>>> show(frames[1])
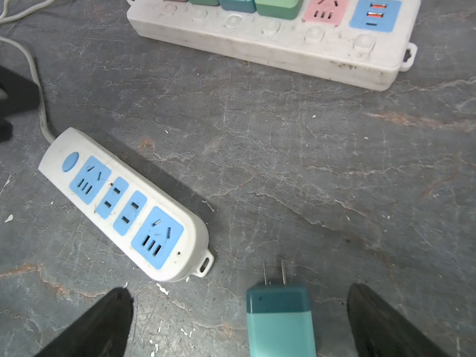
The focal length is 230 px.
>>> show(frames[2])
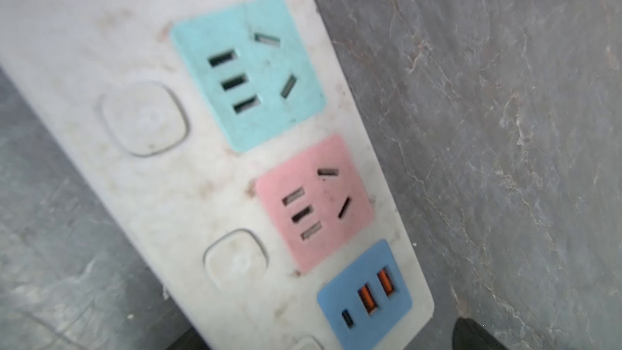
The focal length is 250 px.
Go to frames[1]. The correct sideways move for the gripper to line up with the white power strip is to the left.
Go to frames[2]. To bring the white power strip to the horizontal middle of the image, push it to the right.
